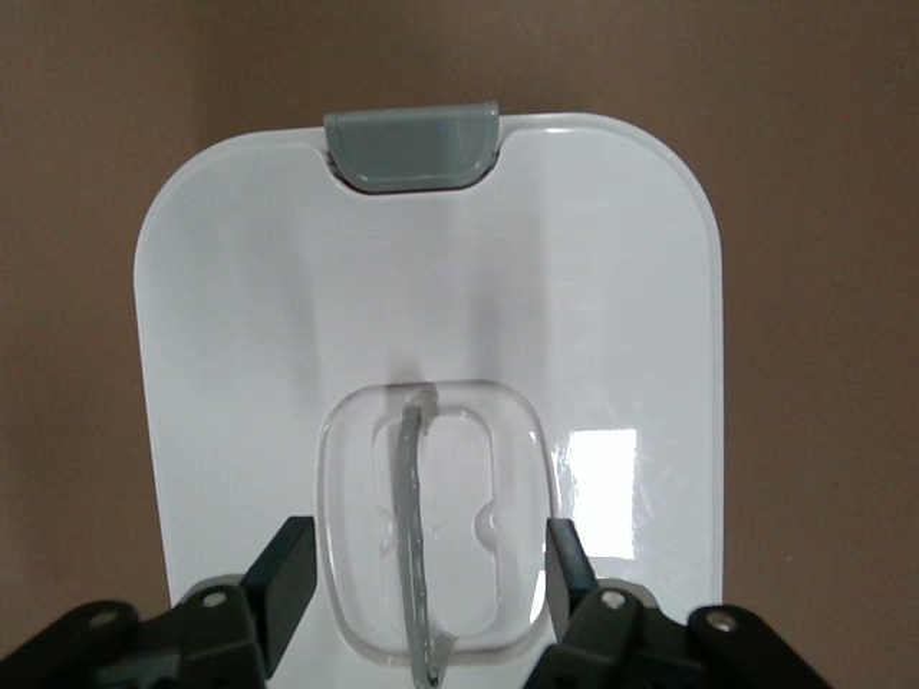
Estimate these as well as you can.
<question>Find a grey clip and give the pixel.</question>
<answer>x=414, y=142</answer>
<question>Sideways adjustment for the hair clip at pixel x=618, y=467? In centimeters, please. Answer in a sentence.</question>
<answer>I can't find the hair clip in this picture.</answer>
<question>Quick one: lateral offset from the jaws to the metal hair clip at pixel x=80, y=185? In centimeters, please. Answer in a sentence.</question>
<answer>I don't see a metal hair clip.</answer>
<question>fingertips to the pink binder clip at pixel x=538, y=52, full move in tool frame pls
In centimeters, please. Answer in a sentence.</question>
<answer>I'd need a view that shows the pink binder clip, and this one doesn't.</answer>
